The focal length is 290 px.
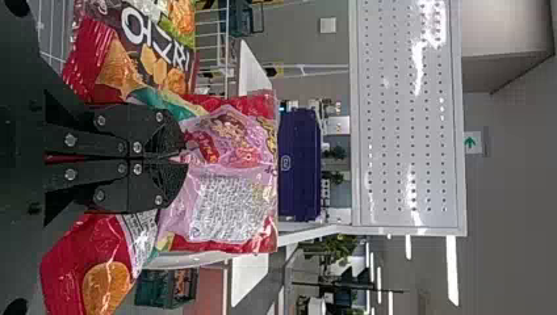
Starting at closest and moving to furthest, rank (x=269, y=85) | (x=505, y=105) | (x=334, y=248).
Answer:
(x=269, y=85), (x=505, y=105), (x=334, y=248)

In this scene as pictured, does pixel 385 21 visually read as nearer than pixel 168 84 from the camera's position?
No

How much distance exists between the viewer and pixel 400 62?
52.5cm

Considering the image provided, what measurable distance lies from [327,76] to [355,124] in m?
1.939

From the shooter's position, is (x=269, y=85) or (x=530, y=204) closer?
(x=269, y=85)

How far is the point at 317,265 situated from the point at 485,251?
6073mm

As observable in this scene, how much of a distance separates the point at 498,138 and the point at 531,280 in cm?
119.9

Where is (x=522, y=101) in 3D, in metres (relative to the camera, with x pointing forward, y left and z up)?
(2.269, -1.922, 0.439)

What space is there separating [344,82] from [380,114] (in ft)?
6.589

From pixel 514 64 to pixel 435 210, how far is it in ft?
7.666

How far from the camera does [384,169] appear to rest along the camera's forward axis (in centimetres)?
50.9

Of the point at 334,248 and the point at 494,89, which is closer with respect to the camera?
the point at 494,89

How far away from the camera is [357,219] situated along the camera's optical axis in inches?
20.19

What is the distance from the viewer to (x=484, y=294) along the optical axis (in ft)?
9.019

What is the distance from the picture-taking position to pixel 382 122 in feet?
1.691

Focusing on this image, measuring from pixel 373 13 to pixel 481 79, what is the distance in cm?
245.1

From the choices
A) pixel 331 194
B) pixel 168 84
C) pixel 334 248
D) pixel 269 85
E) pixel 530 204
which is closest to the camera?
pixel 168 84

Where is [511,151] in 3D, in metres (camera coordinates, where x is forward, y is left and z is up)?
(2.410, -1.952, 0.040)

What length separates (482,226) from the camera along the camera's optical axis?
2.796 m

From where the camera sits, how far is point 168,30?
1.580ft

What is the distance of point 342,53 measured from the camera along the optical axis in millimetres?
2235

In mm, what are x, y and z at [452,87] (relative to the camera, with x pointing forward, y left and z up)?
(510, -306, 124)

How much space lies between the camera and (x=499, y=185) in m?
2.558
